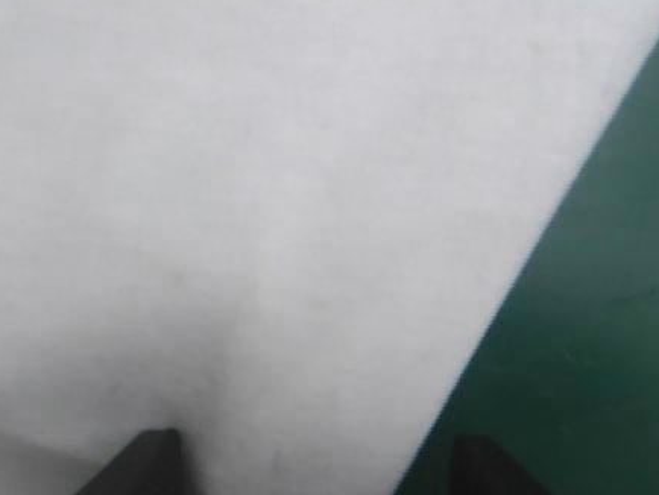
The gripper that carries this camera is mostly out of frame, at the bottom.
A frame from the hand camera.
tool-frame up/down offset to the T-shirt at (x=233, y=204) (inches; positive means up): +2
the T-shirt at (x=233, y=204) depth from viewpoint (inches): 5
the T-shirt at (x=233, y=204) L/R of the jaws: left
